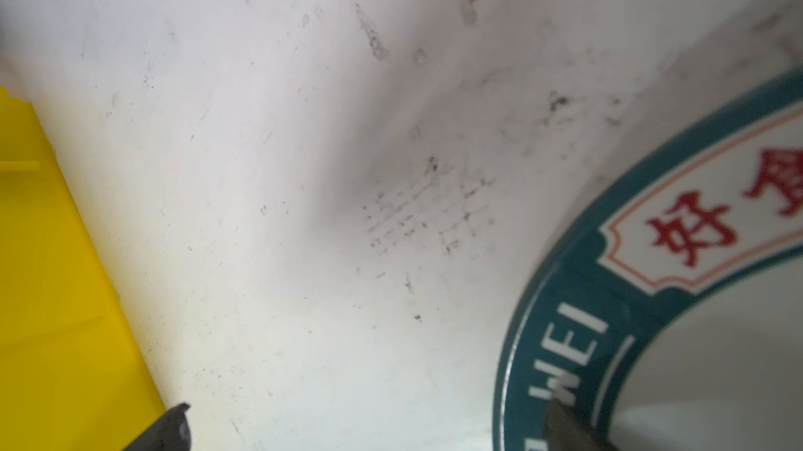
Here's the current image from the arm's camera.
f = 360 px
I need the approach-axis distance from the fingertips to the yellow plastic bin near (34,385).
8.4 cm.
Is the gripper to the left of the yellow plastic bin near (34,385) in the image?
No.
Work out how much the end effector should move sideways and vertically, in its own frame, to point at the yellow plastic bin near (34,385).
Left by 19.1 cm, then down by 8.6 cm.
